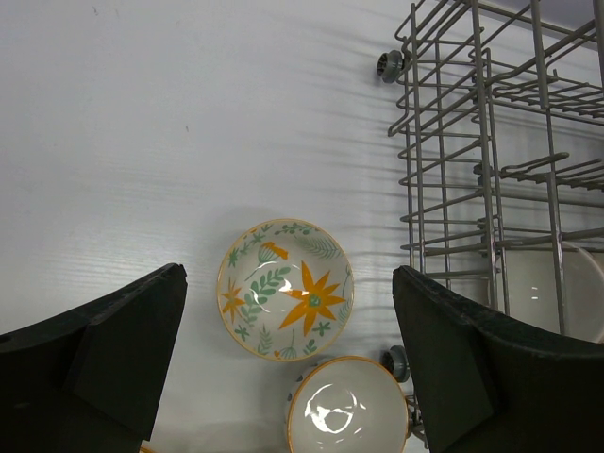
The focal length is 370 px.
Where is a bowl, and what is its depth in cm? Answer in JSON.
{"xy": [284, 292], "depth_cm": 35.7}
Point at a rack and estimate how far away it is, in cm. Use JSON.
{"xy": [447, 109], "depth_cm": 43.4}
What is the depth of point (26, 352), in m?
0.065
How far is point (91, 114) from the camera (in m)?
0.342
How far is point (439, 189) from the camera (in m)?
0.433
